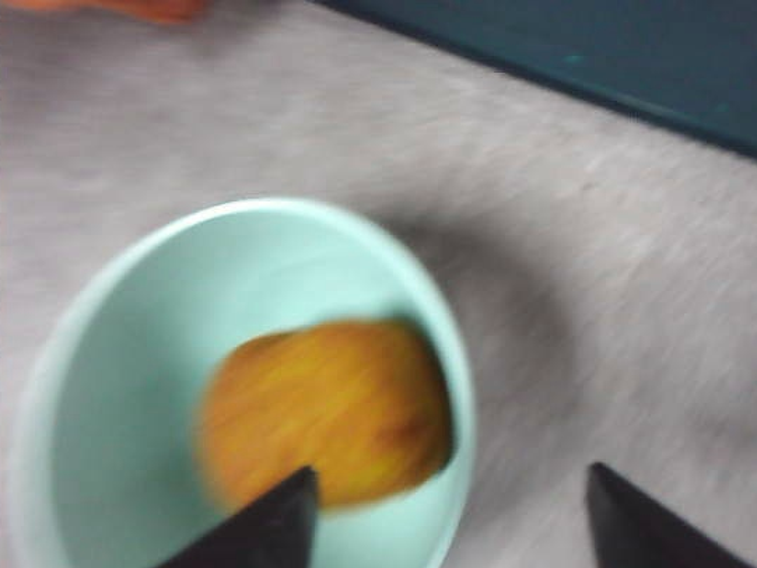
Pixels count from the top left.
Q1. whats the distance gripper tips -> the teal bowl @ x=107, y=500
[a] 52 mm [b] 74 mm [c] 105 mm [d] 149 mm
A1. c

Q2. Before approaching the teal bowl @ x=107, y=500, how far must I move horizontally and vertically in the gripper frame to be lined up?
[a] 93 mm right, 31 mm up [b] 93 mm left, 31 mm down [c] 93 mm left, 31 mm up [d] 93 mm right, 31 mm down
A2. b

